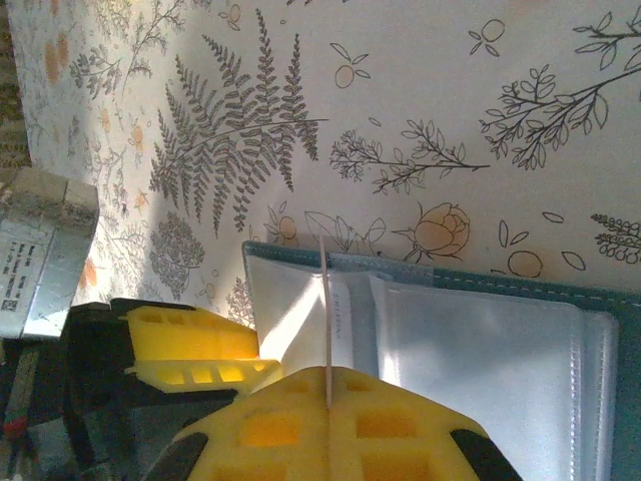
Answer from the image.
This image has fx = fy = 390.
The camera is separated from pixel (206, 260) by 23 centimeters.
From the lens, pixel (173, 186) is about 24 centimeters away.
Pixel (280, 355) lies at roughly 18 centimeters from the camera.
